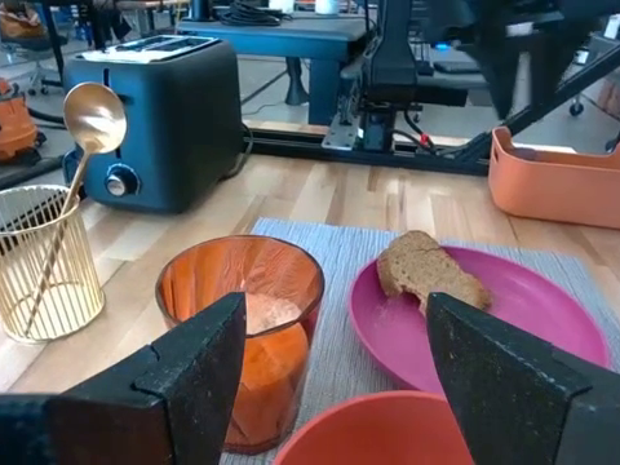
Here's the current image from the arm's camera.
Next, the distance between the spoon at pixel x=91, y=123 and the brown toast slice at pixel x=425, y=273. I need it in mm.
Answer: 302 mm.
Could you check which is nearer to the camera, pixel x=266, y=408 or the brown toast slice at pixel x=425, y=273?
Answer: Pixel x=266, y=408.
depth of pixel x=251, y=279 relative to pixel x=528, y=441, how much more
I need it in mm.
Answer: 201 mm.
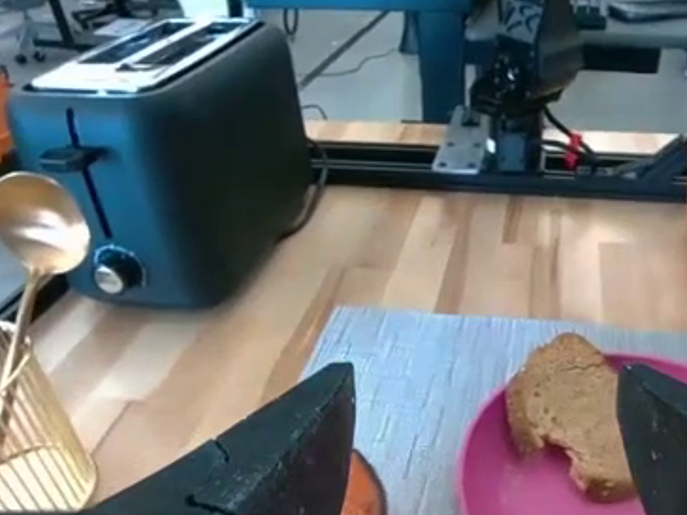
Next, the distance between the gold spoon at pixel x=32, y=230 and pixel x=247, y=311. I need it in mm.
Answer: 207 mm.
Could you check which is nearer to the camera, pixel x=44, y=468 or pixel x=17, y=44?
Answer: Pixel x=44, y=468.
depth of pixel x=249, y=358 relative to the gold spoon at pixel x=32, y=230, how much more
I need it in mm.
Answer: 140 mm.
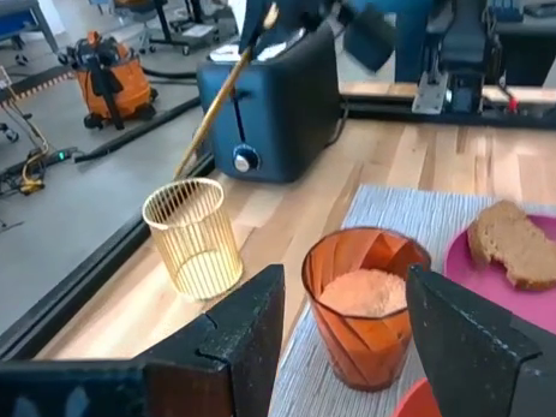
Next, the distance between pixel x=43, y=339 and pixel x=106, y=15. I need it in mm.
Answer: 5188 mm.
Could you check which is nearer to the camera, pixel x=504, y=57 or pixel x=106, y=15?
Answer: Pixel x=504, y=57.
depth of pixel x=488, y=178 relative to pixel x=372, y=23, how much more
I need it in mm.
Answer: 220 mm.
